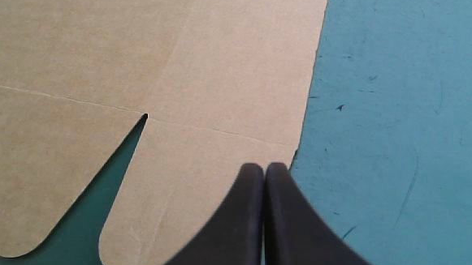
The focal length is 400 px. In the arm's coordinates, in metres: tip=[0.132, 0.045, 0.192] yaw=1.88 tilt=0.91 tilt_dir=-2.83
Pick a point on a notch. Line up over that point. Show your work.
Notch: at (143, 121)
Spot straight below the gripper: (259, 253)
Error right in the picture ~ -0.077 m
Error up in the picture ~ 0.080 m
Picture right, in the arm's axes = (cos(yaw), sin(yaw)) = (cos(1.88), sin(1.88)) = (-0.304, 0.953)
Picture up, in the arm's axes = (-sin(yaw), cos(yaw)) = (-0.953, -0.304)
Move = error right * picture right + error up * picture up = -0.077 * (-0.304, 0.953) + 0.080 * (-0.953, -0.304) = (-0.053, -0.098) m
Target = tip + move = (0.132, 0.045) + (-0.053, -0.098) = (0.079, -0.053) m
Distance to move = sqrt((-0.053)**2 + (-0.098)**2) = 0.111 m
Lined up to begin with (within 0.02 m)? 0.111 >= 0.02, so no
